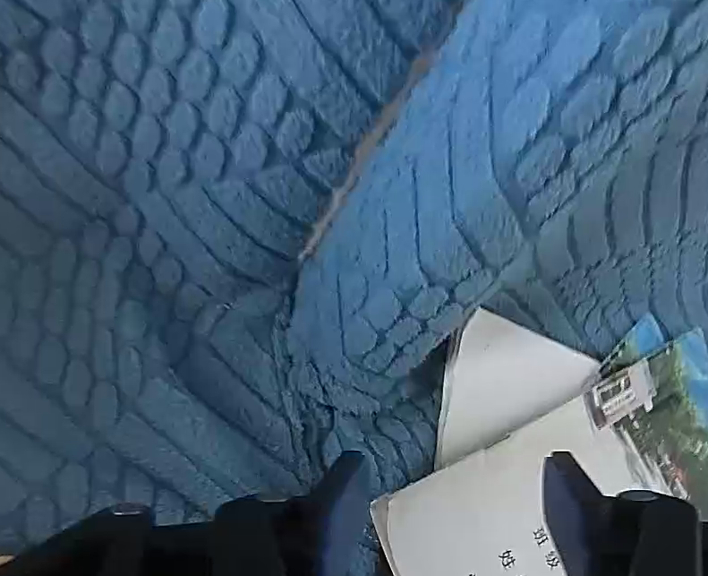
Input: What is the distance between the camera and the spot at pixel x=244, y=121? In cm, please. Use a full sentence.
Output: Looking through the camera, the spot at pixel x=244, y=121 is about 14.6 centimetres away.
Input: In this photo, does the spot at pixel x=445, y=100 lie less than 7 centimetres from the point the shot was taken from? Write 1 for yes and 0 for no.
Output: 0
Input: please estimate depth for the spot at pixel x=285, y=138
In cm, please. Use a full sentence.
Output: The spot at pixel x=285, y=138 lies at roughly 14.8 centimetres from the camera.
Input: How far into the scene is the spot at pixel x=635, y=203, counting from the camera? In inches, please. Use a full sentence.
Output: Measured from the camera, the spot at pixel x=635, y=203 is 6.3 inches away.
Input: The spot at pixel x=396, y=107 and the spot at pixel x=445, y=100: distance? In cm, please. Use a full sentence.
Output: A string stretched from the spot at pixel x=396, y=107 to the spot at pixel x=445, y=100 would measure 1.5 centimetres.
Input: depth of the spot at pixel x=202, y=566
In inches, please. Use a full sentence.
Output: The range from the camera to the spot at pixel x=202, y=566 is 3.4 inches.
